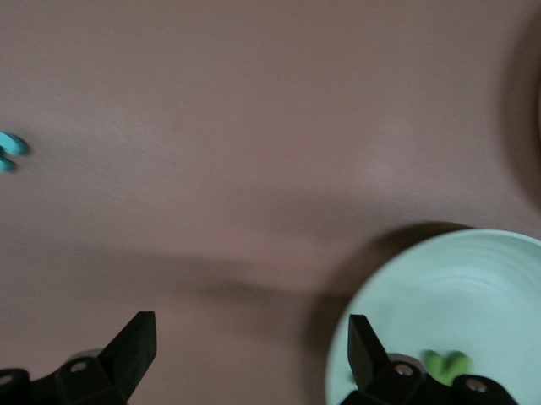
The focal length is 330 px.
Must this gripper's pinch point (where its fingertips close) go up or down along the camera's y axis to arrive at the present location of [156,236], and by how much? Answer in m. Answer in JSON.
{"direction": "up", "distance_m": 0.041}

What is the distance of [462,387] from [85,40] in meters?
0.265

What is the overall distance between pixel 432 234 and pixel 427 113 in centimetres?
8.6

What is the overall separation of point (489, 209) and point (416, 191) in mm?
57

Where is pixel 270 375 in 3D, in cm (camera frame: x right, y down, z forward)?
(-0.2, 12.2, 23.5)

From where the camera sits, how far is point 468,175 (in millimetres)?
232

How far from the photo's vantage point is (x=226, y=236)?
22.5 centimetres

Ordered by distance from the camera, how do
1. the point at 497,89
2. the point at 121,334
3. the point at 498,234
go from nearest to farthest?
1. the point at 121,334
2. the point at 498,234
3. the point at 497,89

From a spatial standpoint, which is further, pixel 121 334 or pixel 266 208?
pixel 266 208

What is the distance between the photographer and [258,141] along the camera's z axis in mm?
221

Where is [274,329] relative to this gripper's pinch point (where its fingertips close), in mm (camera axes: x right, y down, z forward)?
(11, 26, 68)

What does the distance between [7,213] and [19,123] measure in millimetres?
60

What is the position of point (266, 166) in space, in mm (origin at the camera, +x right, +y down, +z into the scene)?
(-4, -27, 223)

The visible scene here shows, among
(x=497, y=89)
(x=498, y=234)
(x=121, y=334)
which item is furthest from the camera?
(x=497, y=89)

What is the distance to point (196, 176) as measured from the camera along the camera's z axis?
0.221m

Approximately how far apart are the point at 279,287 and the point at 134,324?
114 mm

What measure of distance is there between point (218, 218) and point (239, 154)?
46 mm

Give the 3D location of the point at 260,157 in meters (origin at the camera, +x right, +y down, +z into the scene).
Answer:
(-0.008, -0.033, 0.222)

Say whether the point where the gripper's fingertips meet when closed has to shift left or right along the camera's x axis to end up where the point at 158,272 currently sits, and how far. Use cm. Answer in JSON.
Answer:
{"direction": "left", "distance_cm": 6.8}

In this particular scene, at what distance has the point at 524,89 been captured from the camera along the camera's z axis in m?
0.230

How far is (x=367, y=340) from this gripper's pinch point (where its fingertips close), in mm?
62

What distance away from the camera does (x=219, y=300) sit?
22.8cm

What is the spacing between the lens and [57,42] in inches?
8.23

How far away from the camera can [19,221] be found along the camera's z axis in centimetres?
21.6

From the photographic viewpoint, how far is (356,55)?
0.221m

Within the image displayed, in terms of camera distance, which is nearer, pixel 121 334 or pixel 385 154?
pixel 121 334
